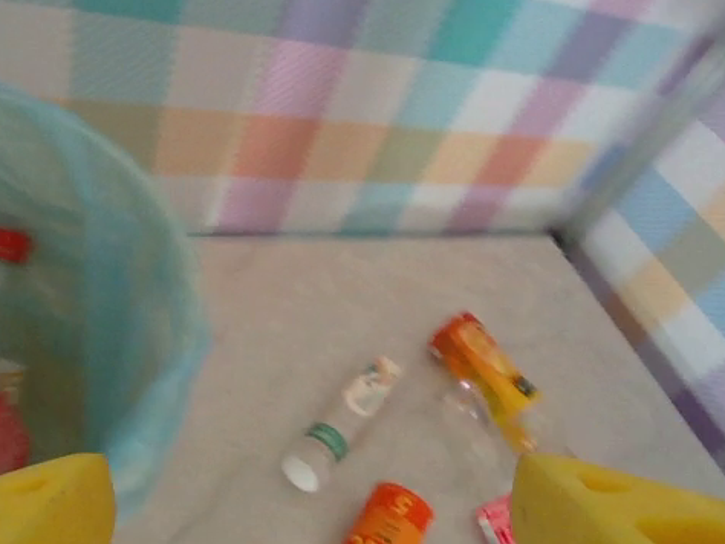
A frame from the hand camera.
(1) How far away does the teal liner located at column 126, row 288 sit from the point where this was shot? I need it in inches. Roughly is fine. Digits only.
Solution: 11
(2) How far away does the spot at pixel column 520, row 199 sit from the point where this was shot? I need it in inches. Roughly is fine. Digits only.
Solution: 37
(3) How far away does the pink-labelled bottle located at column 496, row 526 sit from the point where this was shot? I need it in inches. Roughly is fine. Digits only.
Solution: 22
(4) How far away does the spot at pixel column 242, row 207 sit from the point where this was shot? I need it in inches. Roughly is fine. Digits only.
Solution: 28
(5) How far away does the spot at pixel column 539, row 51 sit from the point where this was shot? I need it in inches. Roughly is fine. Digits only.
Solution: 28
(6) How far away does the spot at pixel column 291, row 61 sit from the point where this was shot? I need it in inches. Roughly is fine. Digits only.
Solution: 23
